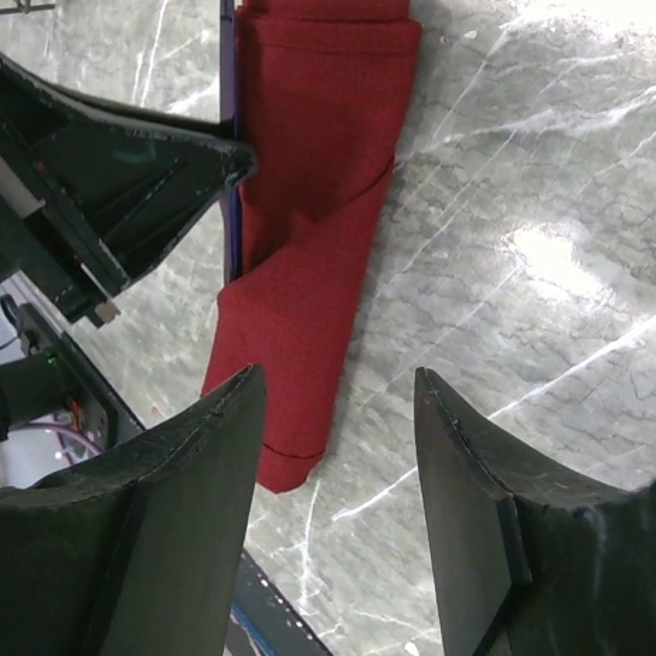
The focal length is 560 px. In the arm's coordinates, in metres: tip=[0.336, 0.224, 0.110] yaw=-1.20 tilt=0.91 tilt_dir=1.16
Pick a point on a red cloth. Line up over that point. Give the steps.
Red cloth: pixel (328, 47)
Where the gripper would land: (511, 309)
Gap right in the picture ≈ -0.067 m
Gap up in the picture ≈ 0.097 m
Picture right, in the arm's axes = (cos(yaw), sin(yaw)) = (cos(-1.20), sin(-1.20)) = (0.362, -0.932)
Picture up, in the arm's axes = (-sin(yaw), cos(yaw)) = (0.932, 0.362)
Move = gap right × picture right + gap up × picture up = -0.067 × (0.362, -0.932) + 0.097 × (0.932, 0.362) = (0.066, 0.098) m
Target = tip + move = (0.336, 0.224) + (0.066, 0.098) = (0.402, 0.322) m
Length of the move = √(0.066² + 0.098²) = 0.118 m
Lined up before moving (within 0.02 m)? 0.118 ≥ 0.02, so no
